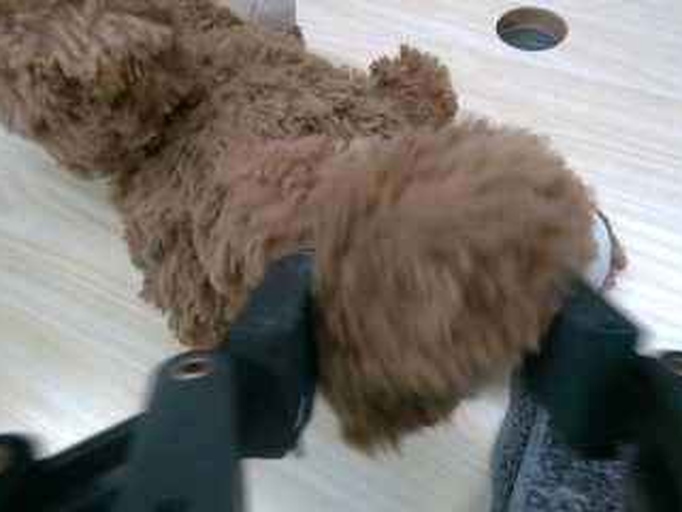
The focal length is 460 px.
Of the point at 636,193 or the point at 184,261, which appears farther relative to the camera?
the point at 636,193

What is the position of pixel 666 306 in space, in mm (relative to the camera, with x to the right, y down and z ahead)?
(159, 25, 215)

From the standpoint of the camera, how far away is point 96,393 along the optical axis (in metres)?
0.24

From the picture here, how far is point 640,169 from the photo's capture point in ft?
0.83

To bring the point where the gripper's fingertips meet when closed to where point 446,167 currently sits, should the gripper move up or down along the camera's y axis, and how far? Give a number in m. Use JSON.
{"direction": "up", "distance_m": 0.022}

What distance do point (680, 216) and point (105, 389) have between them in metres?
0.31

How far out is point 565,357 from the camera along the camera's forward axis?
0.07 metres

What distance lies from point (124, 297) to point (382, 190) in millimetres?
223

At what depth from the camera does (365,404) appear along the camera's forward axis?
82 millimetres

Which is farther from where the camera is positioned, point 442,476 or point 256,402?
point 442,476

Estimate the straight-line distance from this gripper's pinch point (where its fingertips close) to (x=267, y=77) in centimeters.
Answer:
9.4

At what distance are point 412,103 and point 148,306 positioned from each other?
17.8cm

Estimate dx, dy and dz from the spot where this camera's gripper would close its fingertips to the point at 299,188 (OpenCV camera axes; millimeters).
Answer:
(-28, -25, 19)

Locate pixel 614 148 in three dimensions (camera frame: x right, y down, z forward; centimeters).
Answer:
(16.3, -6.4, 26.4)

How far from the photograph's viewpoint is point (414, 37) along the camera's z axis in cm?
33.6

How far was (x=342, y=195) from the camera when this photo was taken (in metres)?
0.09

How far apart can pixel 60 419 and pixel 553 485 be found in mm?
226

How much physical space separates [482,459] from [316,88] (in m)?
0.17

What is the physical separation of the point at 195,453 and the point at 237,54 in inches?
5.82

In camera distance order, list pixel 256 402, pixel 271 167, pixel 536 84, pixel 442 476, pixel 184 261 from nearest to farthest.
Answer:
pixel 256 402
pixel 271 167
pixel 184 261
pixel 442 476
pixel 536 84

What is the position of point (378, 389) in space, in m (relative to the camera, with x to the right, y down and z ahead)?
(0.007, 0.023, 0.080)

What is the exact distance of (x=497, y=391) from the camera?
0.687 feet

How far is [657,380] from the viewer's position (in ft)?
0.20

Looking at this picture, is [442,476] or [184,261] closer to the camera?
[184,261]

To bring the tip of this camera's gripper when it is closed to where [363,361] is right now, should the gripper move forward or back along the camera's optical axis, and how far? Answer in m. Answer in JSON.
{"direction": "back", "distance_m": 0.032}

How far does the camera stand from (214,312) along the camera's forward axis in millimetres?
161

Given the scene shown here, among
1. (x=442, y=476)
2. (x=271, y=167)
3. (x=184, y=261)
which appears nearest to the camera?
(x=271, y=167)
